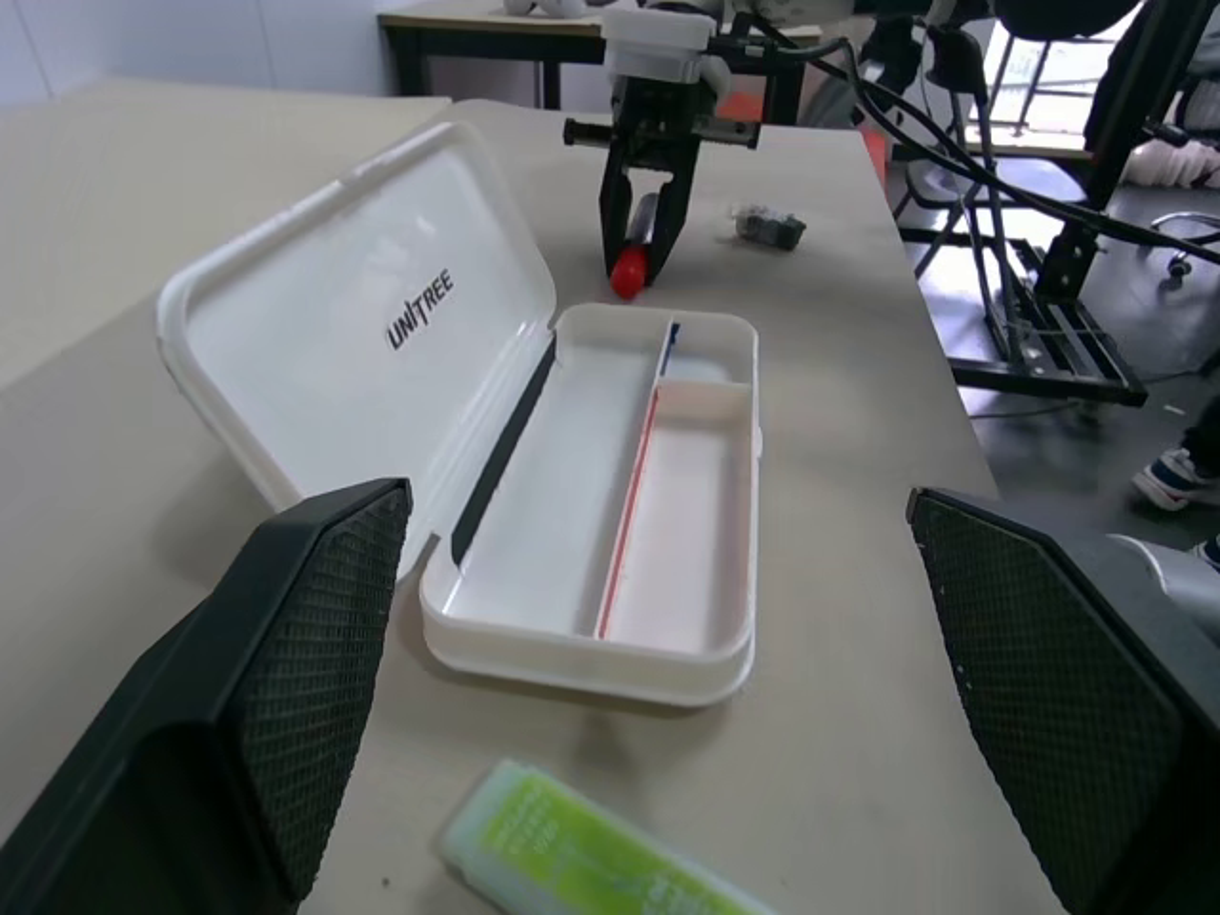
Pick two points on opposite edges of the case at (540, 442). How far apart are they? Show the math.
True size: about 16.7 cm
Edge pixels: (287, 210), (754, 639)
Apparent size = sqrt((754 - 287)^2 + (639 - 210)^2) = 634 px
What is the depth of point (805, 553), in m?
0.232
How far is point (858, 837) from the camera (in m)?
0.157
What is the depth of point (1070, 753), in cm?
6.8
